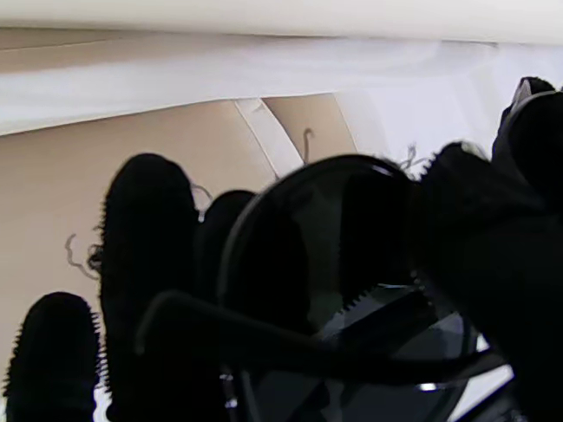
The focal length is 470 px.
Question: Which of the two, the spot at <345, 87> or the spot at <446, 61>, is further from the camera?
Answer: The spot at <446, 61>

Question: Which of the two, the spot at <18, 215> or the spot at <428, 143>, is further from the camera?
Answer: The spot at <428, 143>

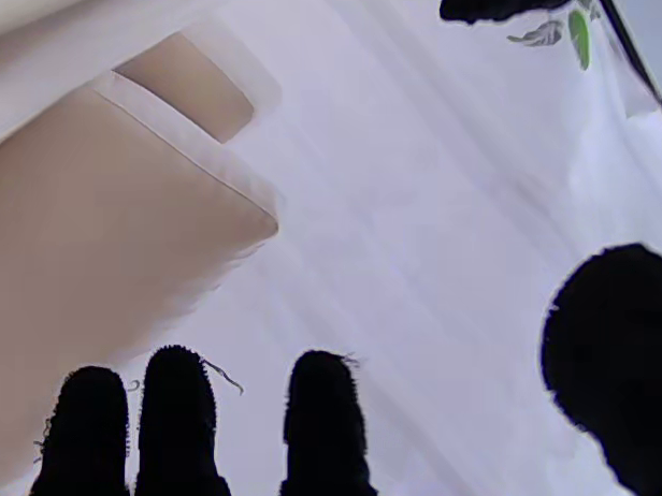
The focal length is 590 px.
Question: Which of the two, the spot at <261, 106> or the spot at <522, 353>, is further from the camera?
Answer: The spot at <522, 353>

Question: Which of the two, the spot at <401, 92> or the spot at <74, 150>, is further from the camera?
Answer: The spot at <401, 92>

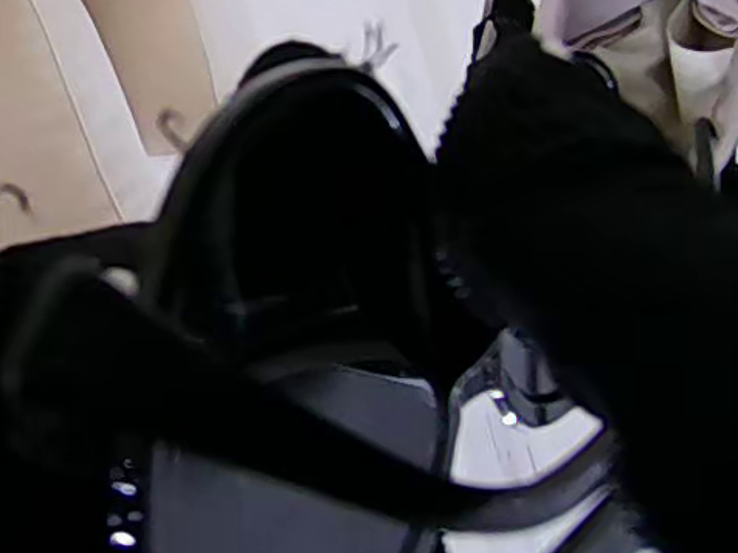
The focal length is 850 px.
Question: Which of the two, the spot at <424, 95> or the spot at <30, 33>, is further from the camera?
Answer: The spot at <424, 95>

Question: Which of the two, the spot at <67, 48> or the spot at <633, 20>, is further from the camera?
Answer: The spot at <67, 48>

